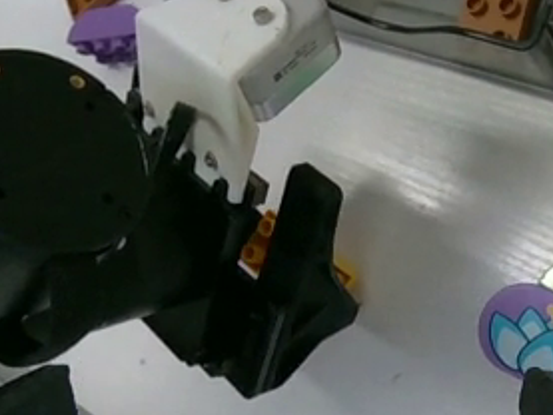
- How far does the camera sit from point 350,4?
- 0.43 m
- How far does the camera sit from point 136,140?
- 0.21 m
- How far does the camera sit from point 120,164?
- 0.20 m
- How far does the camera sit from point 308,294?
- 0.32 m
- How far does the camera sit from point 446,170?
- 0.38 m
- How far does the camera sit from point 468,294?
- 0.36 m
